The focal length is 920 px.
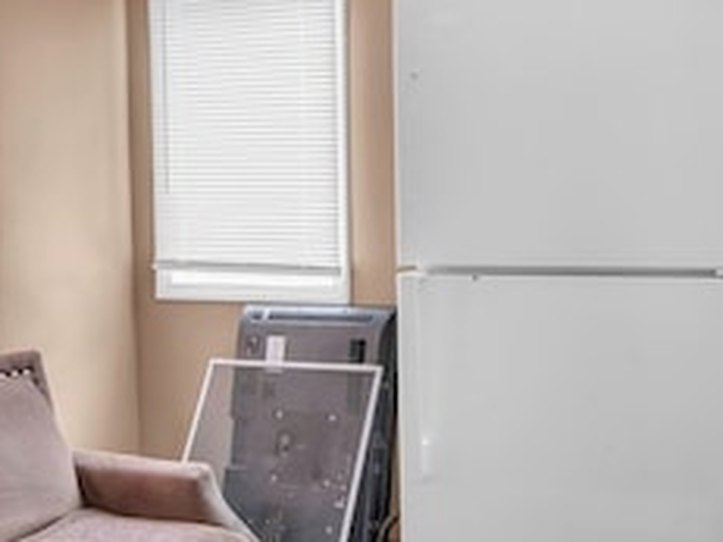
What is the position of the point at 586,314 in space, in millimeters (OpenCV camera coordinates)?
(480, 92, 1881)

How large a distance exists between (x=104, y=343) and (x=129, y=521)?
108cm

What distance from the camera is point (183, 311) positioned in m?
3.82

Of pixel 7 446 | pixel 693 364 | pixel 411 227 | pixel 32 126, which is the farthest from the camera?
pixel 32 126

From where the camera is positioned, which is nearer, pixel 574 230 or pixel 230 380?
pixel 574 230

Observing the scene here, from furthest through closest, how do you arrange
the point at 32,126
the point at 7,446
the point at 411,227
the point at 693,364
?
the point at 32,126
the point at 7,446
the point at 411,227
the point at 693,364

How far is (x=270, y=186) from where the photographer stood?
3.56 m

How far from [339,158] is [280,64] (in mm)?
432

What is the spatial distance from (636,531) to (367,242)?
5.81 ft

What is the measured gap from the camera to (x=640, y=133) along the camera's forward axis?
1.80m

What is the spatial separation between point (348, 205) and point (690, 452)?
6.15 ft

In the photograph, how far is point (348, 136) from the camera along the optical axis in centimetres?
339

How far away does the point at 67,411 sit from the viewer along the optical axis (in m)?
3.65

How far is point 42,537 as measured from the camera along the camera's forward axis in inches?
108

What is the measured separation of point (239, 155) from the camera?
11.9ft

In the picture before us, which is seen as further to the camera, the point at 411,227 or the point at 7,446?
the point at 7,446

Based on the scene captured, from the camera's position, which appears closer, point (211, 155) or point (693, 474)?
point (693, 474)

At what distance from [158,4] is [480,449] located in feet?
8.08

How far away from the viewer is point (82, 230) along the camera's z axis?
146 inches

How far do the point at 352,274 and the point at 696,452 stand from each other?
1840mm

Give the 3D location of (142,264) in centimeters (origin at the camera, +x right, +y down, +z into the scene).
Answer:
(-83, -3, 390)

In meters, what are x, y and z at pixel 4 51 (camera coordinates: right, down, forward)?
(-1.15, -0.74, 3.37)

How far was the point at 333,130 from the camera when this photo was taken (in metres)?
3.41
